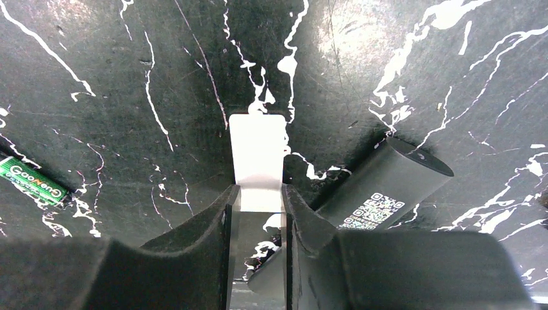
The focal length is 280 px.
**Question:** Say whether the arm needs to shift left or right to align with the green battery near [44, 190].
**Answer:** I'm going with left.

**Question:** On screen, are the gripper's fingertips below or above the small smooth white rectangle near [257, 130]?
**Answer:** In the 2D image, the gripper's fingertips are below the small smooth white rectangle near [257, 130].

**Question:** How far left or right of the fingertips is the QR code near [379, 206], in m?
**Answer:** Best guess: 0.059 m to the right.

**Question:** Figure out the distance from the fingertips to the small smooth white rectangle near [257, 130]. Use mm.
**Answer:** Around 39 mm to the small smooth white rectangle near [257, 130].

